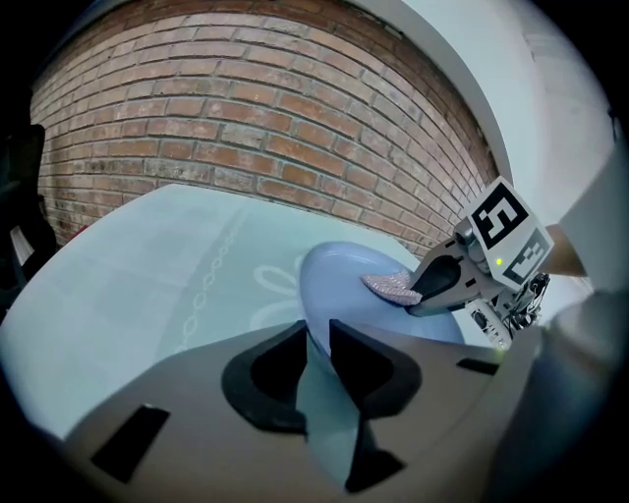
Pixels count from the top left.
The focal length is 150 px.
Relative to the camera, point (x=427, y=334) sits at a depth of 14.9 cm.
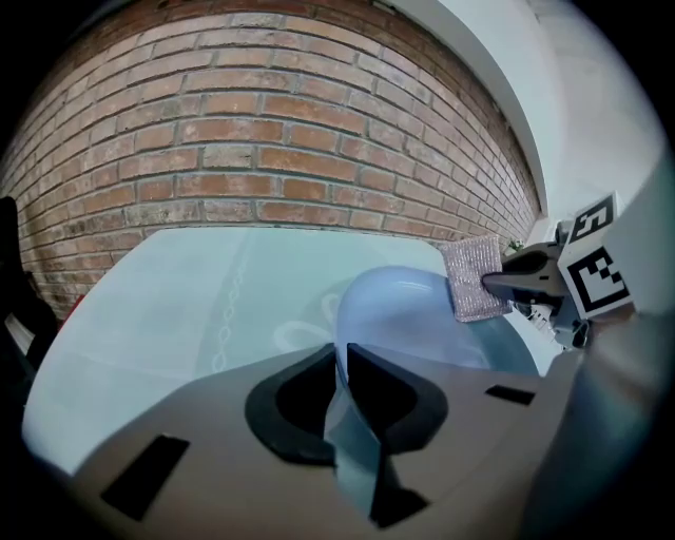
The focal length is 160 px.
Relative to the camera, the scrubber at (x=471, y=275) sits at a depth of 18.8 cm.
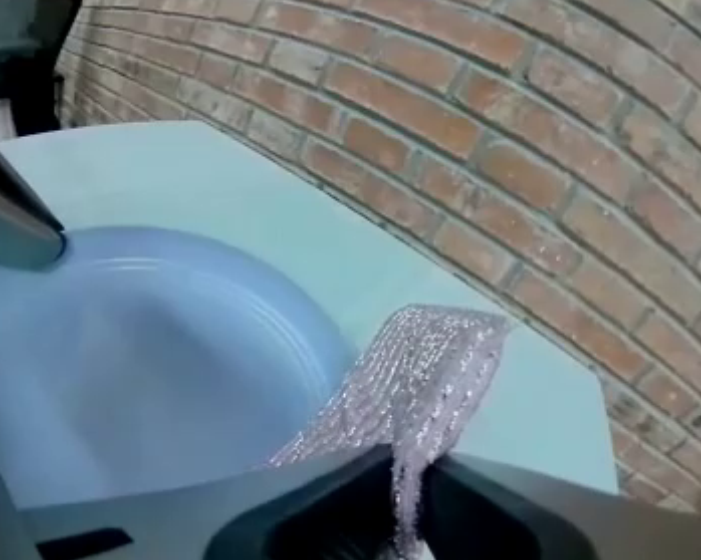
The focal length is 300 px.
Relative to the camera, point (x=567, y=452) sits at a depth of 19.7 cm.
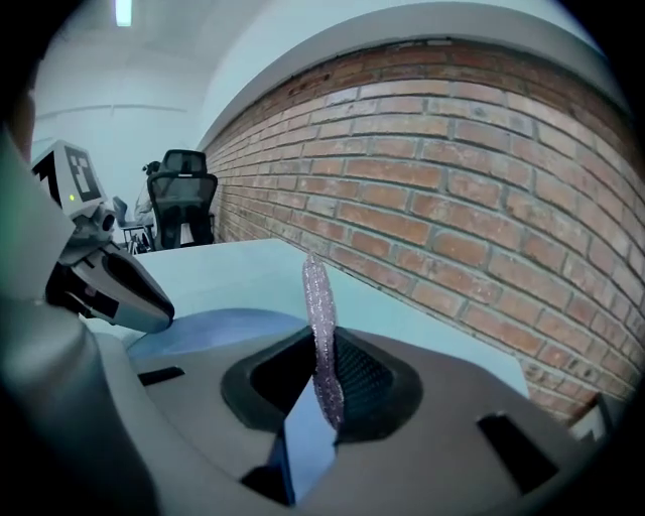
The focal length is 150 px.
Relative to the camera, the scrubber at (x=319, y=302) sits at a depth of 10.7 cm.
